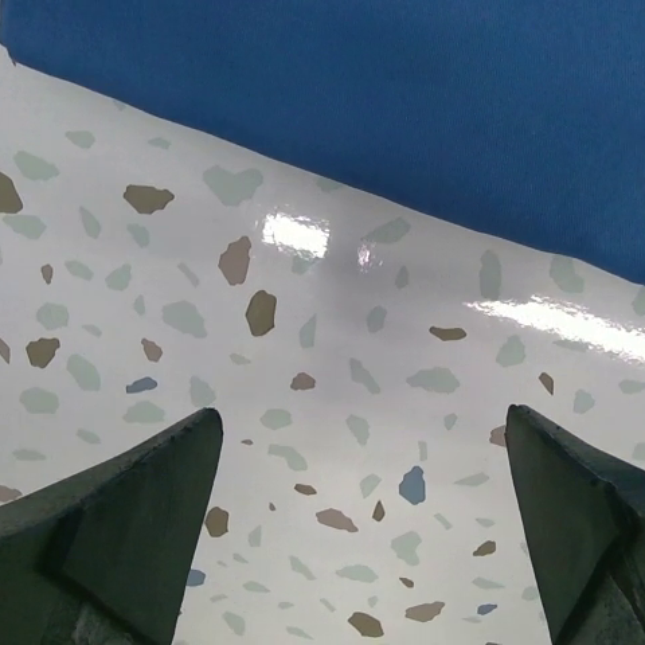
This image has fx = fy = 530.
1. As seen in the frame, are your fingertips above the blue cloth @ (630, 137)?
no
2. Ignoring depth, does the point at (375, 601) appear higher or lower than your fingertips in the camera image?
lower
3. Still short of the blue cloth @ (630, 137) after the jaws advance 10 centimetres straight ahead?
no
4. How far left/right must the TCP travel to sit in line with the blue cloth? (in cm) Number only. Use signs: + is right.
8.4
